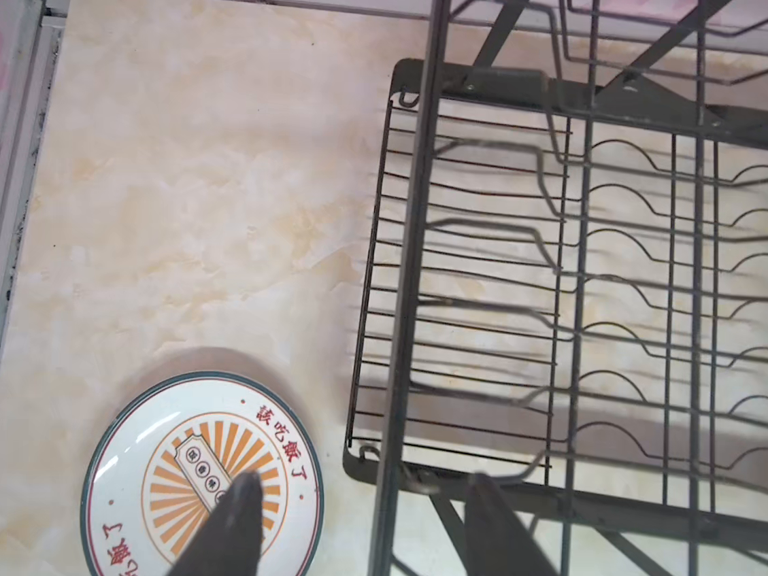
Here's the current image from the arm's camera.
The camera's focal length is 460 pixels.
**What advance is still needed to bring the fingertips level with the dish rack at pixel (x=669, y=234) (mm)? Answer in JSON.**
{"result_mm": 281}

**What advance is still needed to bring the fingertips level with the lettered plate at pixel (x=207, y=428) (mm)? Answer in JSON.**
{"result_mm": 194}

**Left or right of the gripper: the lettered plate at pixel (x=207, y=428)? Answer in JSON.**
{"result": "left"}

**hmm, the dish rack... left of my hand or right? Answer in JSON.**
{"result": "right"}

